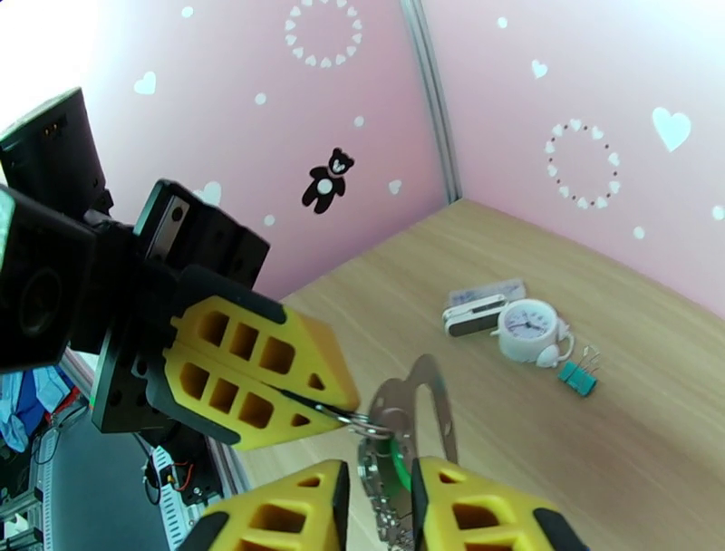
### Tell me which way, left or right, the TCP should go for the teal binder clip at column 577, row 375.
right

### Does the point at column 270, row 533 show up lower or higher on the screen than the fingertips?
lower

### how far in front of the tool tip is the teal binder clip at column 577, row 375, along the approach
26.8 cm

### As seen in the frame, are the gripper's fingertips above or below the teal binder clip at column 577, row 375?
below

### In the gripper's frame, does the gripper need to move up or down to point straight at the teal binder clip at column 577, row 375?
down

